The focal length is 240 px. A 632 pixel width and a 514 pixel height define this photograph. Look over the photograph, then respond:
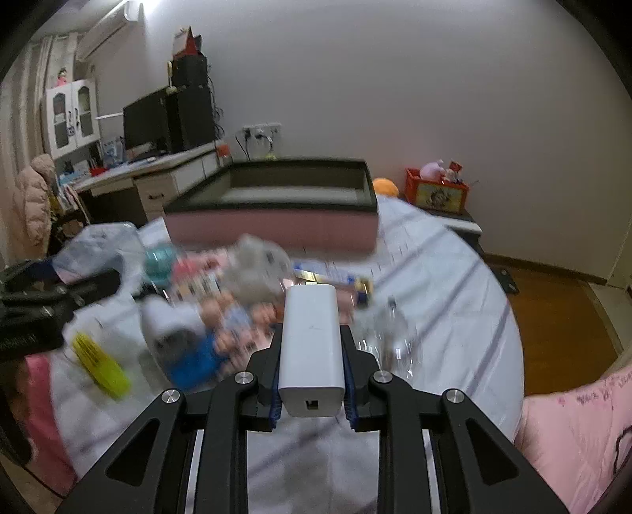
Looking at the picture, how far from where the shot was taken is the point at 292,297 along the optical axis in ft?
0.353

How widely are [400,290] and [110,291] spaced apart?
0.769 ft

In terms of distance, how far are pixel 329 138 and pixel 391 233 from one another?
1151 mm

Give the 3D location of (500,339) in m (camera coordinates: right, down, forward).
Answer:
(0.169, 0.061, 0.163)

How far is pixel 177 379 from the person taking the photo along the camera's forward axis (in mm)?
136

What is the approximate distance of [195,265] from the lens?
199mm

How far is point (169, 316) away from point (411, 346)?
0.574 ft

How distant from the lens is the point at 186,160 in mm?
1023

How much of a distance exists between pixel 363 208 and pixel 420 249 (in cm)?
9.2

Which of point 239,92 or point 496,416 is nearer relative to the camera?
point 496,416

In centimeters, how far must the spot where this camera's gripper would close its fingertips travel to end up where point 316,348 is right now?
4.5

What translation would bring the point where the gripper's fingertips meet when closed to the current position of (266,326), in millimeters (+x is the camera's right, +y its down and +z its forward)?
(-31, 0, 29)

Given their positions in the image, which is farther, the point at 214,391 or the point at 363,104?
the point at 363,104

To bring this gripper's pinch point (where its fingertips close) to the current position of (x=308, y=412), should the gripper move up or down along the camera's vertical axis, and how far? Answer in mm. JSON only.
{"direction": "down", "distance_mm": 18}

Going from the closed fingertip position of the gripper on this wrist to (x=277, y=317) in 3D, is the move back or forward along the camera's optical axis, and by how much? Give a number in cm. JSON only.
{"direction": "forward", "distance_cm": 3.2}

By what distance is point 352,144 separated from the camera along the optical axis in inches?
48.15

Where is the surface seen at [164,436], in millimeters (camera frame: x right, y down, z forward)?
(-38, 43, 44)

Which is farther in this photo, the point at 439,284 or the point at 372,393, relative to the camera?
the point at 439,284

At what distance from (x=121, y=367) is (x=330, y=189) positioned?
16.76 inches

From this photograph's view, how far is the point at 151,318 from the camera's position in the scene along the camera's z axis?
13.6cm

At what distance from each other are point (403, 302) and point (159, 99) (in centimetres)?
172.1

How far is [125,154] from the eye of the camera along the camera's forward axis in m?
1.441

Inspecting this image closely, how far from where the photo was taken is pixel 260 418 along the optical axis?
0.200ft

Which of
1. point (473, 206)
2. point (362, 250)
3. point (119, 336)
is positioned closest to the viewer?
point (119, 336)

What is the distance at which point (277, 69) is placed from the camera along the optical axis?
1003 millimetres

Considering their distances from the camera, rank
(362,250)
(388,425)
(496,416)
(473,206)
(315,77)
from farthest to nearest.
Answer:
(473,206)
(315,77)
(362,250)
(496,416)
(388,425)

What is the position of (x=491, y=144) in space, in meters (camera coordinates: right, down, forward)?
(1.065, -0.747, 0.994)
